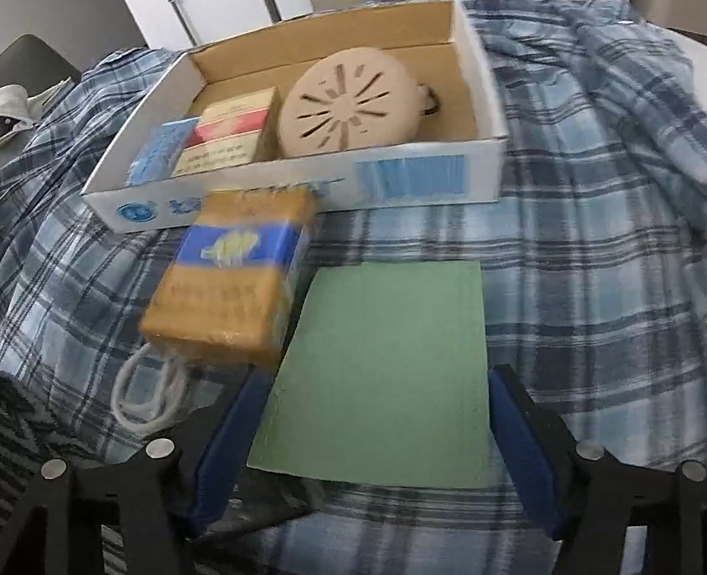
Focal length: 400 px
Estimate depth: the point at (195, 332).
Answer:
approximately 131mm
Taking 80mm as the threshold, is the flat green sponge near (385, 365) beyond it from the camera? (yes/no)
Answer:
yes
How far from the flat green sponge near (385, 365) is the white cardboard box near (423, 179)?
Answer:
approximately 85mm
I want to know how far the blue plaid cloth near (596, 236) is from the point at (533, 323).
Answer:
approximately 56mm
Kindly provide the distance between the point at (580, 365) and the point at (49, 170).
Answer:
approximately 468mm
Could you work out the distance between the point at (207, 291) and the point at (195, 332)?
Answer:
approximately 18mm
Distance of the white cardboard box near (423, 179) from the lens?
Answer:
approximately 168mm
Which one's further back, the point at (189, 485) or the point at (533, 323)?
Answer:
the point at (533, 323)
